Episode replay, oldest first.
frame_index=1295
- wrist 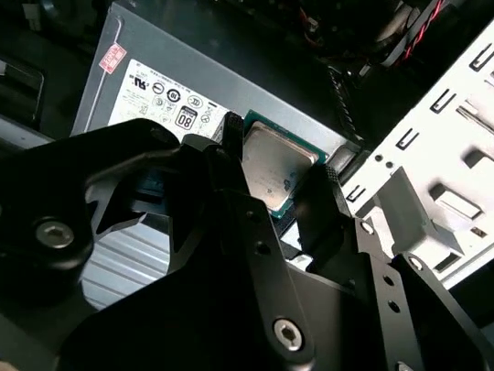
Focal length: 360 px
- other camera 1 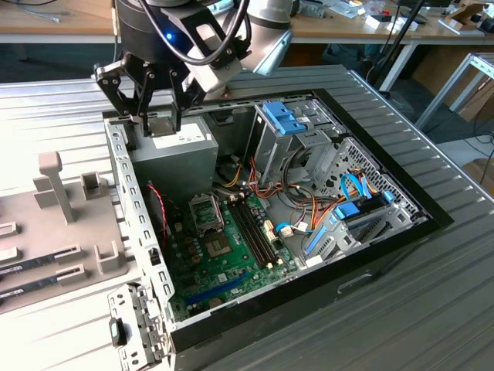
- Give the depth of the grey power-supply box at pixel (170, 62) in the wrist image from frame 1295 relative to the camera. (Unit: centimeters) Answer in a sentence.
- Relative to the camera, the grey power-supply box at pixel (170, 62) in the wrist image from frame 1295 sits at a depth of 17.4 cm.
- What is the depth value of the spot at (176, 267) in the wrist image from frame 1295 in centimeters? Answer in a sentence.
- The depth of the spot at (176, 267) in the wrist image from frame 1295 is 10.1 cm.
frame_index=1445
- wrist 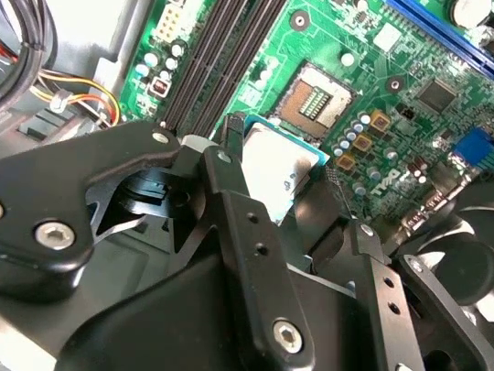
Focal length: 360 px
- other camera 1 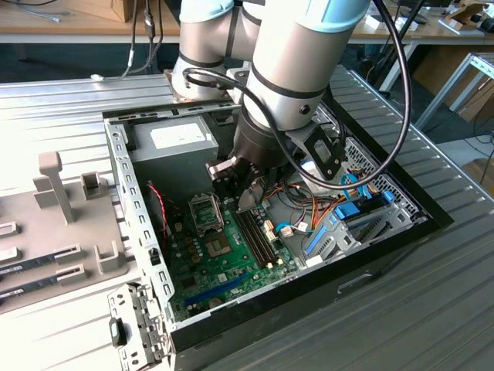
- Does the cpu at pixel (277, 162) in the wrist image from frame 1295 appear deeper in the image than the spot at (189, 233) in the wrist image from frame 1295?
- Yes
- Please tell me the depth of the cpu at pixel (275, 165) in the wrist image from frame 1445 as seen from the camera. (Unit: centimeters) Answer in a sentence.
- The distance from the camera to the cpu at pixel (275, 165) in the wrist image from frame 1445 is 14.9 cm.
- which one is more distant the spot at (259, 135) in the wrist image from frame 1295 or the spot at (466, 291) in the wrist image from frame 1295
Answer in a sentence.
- Between the spot at (259, 135) in the wrist image from frame 1295 and the spot at (466, 291) in the wrist image from frame 1295, the one lying at greater depth is the spot at (466, 291) in the wrist image from frame 1295.
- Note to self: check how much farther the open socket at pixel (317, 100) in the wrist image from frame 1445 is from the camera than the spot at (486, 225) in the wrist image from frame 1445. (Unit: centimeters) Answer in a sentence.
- From the viewpoint, the open socket at pixel (317, 100) in the wrist image from frame 1445 is farther than the spot at (486, 225) in the wrist image from frame 1445 by approximately 4.2 cm.
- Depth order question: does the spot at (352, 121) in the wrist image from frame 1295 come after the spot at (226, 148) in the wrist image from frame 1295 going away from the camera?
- Yes
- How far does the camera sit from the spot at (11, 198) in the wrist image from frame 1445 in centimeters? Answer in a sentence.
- The spot at (11, 198) in the wrist image from frame 1445 appears at a camera distance of 6.6 cm.
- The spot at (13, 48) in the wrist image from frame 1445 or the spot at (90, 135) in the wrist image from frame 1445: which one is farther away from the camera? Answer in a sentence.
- Between the spot at (13, 48) in the wrist image from frame 1445 and the spot at (90, 135) in the wrist image from frame 1445, the object deeper in the scene is the spot at (13, 48) in the wrist image from frame 1445.
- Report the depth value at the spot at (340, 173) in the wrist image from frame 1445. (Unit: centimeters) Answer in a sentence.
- The image puts the spot at (340, 173) in the wrist image from frame 1445 at a depth of 27.4 cm.
